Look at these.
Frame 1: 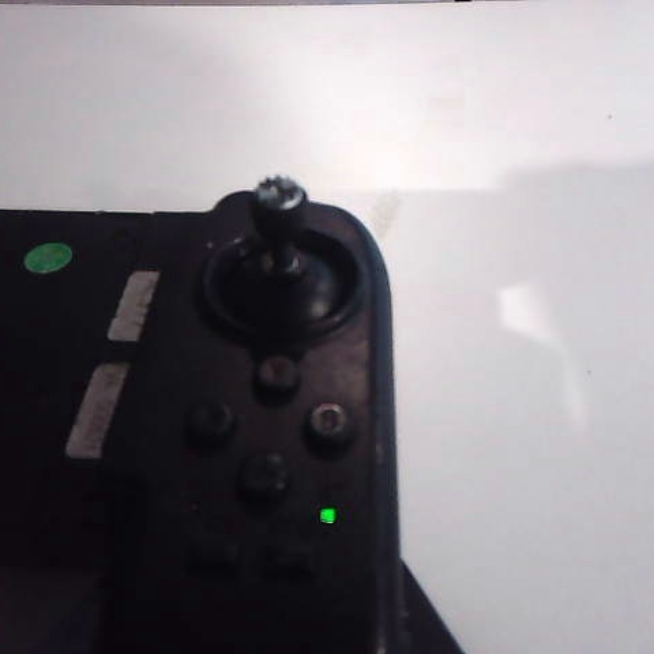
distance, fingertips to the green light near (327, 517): 0.7 inches.
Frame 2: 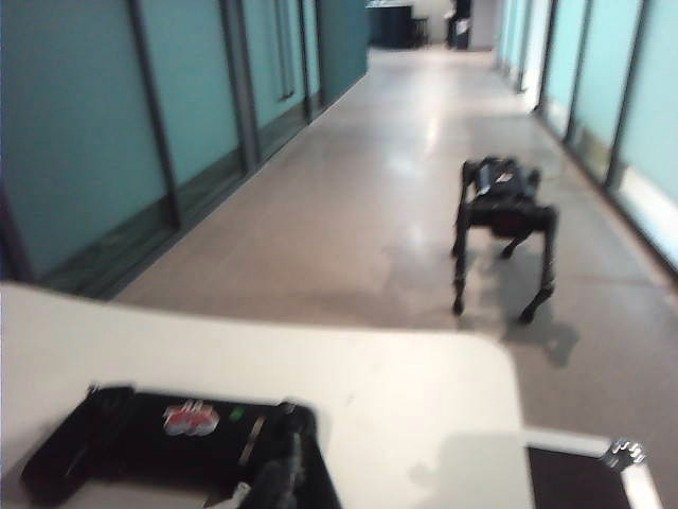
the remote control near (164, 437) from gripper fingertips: 14.0 inches.
